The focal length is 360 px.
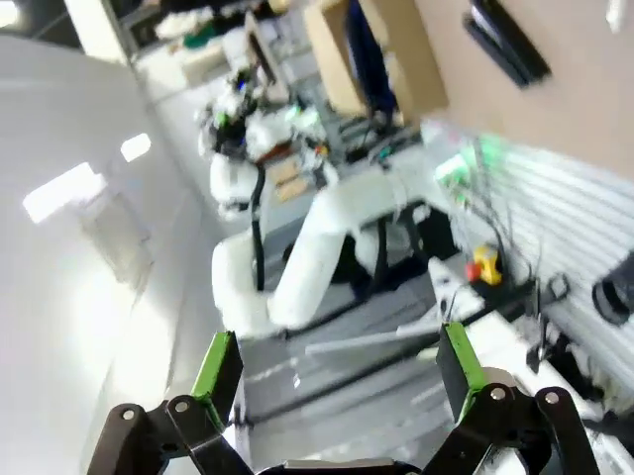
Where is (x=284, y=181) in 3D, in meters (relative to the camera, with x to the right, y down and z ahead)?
(-0.282, -0.552, 3.121)

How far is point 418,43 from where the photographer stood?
460 mm

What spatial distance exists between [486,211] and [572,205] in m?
0.303

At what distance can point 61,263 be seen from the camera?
1.904 m

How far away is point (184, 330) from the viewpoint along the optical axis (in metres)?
3.205

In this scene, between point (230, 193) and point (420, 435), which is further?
point (420, 435)

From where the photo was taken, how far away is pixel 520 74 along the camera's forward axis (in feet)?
0.989

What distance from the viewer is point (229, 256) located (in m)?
0.907

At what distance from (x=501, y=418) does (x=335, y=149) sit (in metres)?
2.322

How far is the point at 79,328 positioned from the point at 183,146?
4887mm

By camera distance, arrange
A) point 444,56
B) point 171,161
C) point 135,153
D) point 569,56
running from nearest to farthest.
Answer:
point 569,56 < point 444,56 < point 135,153 < point 171,161

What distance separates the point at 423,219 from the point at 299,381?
2.369 m

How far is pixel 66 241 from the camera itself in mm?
2043

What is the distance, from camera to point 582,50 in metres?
0.228

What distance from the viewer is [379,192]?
0.805 metres

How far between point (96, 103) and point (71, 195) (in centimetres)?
179.9

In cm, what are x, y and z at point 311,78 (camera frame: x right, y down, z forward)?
(-3.5, -105.7, 213.7)

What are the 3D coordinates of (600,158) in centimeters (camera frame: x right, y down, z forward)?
(28.4, -8.6, 27.5)

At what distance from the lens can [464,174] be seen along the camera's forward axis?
2.622ft

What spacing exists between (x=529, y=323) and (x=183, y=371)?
2750mm

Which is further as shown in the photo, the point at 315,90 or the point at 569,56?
the point at 315,90

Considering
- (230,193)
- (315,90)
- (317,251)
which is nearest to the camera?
(317,251)

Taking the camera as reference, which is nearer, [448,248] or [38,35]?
[448,248]
